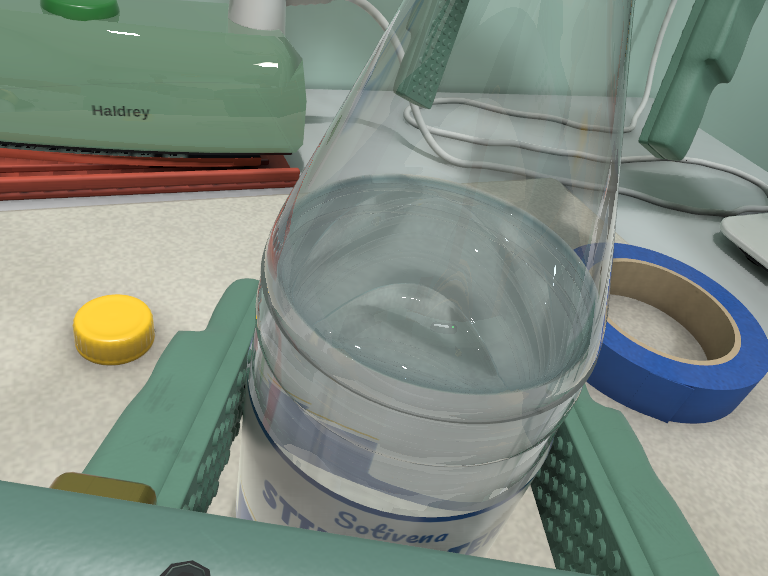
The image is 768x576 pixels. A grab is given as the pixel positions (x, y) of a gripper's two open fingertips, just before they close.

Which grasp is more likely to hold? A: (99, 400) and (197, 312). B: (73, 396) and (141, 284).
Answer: B

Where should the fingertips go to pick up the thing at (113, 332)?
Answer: [[44, 344], [180, 327]]

